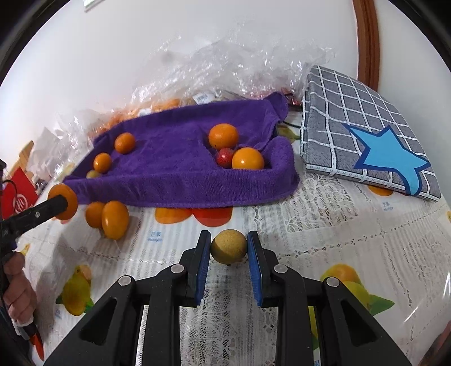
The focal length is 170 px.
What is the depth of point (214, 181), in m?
0.149
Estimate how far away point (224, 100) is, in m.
0.311
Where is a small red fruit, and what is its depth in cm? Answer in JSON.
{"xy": [224, 155], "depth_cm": 18.9}
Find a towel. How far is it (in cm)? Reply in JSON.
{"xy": [174, 174], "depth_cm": 15.2}
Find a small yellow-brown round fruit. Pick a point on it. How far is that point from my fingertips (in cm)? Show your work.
Where the fingertips would meet: at (230, 239), depth ≈ 12.9 cm
Small yellow-brown round fruit: at (229, 246), depth ≈ 10.8 cm
Forward = object depth - fingertip depth = 10.8 - 12.9 = -2.1 cm
Right of the fingertips ≈ -0.1 cm
Down from the fingertips ≈ -0.1 cm
Distance = √(forward² + right² + down²) = √((-2.1)² + (-0.1)² + (-0.1)²) = 2.1 cm
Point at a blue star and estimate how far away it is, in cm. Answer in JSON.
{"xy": [366, 135], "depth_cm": 19.0}
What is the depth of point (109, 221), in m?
0.140
